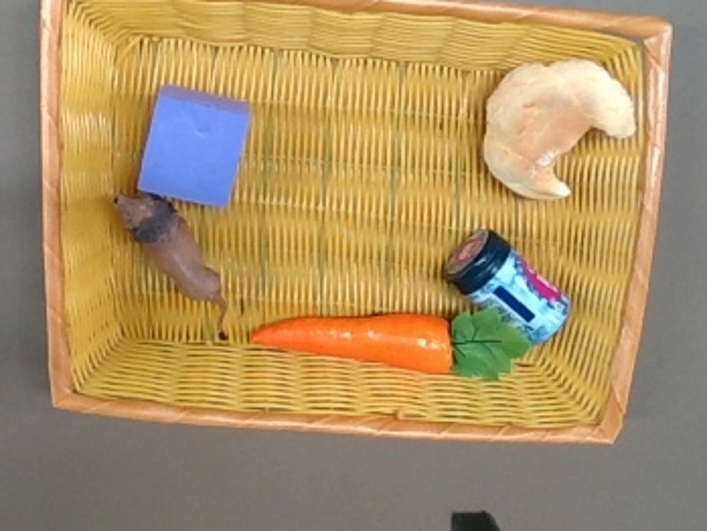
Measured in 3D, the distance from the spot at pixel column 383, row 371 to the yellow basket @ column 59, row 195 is 0.257 m.
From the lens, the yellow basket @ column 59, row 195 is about 0.476 m away.
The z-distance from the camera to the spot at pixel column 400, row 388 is 0.565 m.
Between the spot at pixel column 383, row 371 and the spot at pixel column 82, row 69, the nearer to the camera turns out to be the spot at pixel column 82, row 69.
